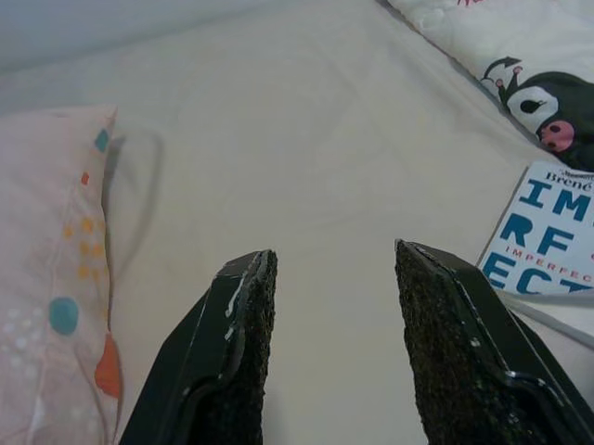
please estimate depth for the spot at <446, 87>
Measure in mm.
Estimated at 578 millimetres.
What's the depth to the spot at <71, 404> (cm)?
It's 27.7 centimetres away.
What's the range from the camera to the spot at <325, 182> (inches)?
Around 19.2 inches.
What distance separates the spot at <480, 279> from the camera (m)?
Maybe 0.076 metres.
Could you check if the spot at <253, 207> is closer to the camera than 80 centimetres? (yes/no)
Yes
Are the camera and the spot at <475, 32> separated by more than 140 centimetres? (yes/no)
No
